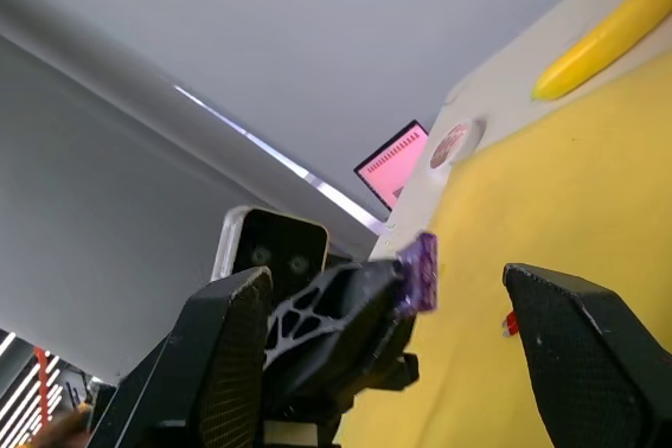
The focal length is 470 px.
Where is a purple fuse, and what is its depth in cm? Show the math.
Position in the image: (416, 260)
Opposite edges: (417, 240), (417, 313)
Apparent size = 313 − 240 = 73 px
True size ≈ 1.7 cm
Distance from the camera = focal length × true size / apparent size = 470 × 1.7 / 73 = 10.9 cm
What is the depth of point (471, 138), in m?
0.646
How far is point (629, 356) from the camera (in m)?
0.063
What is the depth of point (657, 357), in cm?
6.3
